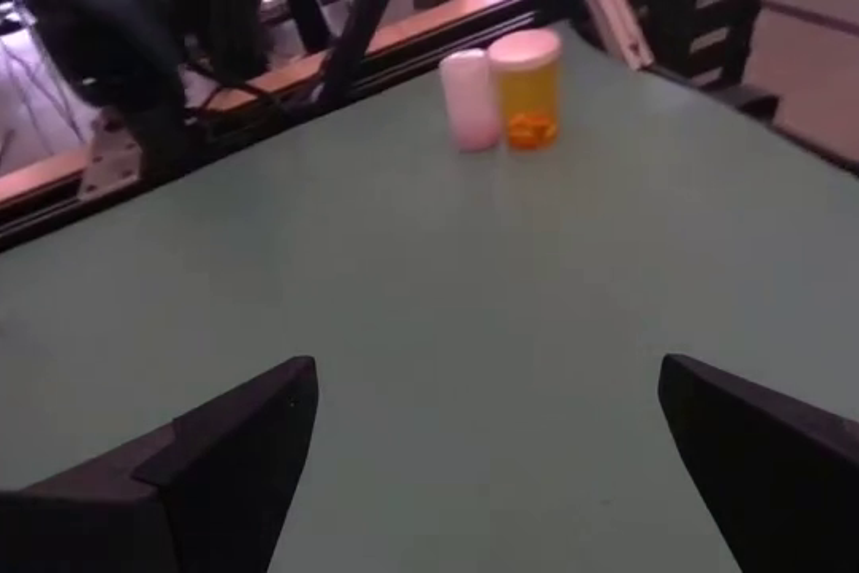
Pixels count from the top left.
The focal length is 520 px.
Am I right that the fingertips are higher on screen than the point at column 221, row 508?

Yes.

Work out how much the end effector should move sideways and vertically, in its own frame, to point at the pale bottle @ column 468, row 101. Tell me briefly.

Go 6 mm right and 58 mm up.

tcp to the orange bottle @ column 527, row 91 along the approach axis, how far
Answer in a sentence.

The approach-axis offset between the TCP and the orange bottle @ column 527, row 91 is 258 mm.

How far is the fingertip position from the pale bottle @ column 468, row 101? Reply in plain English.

Straight-line range from the fingertips to the pale bottle @ column 468, row 101: 282 mm.

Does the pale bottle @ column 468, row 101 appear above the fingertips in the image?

Yes.

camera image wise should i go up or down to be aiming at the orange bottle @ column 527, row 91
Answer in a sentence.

Pointing the TCP at the orange bottle @ column 527, row 91 means moving it in the image up.

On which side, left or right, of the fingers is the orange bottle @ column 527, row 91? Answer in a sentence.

The lateral correction needed for the orange bottle @ column 527, row 91 is to the right.

